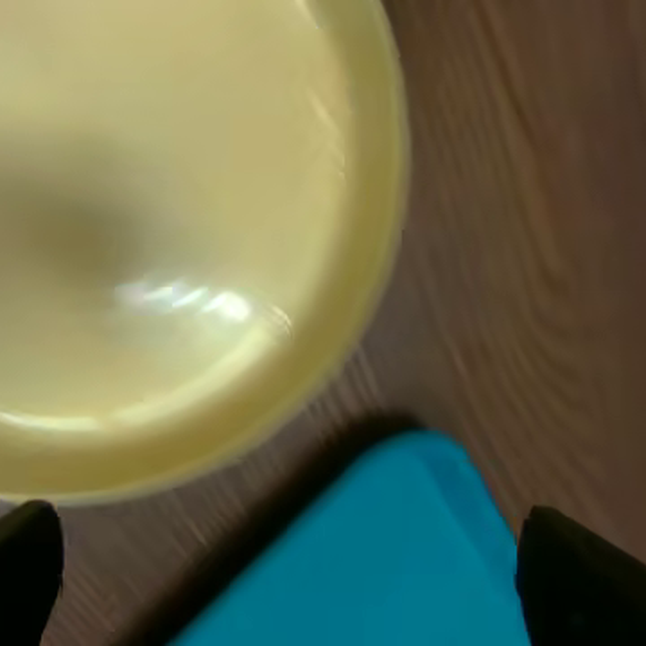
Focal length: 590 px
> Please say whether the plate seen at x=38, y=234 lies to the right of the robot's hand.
no
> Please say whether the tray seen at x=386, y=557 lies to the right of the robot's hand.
yes
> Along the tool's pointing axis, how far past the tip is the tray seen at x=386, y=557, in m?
0.131 m
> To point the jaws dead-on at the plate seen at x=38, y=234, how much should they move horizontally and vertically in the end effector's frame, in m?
0.074 m left; 0.020 m up
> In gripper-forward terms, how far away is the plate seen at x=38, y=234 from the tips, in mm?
96 mm
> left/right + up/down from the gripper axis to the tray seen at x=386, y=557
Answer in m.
0.047 m right; 0.151 m down
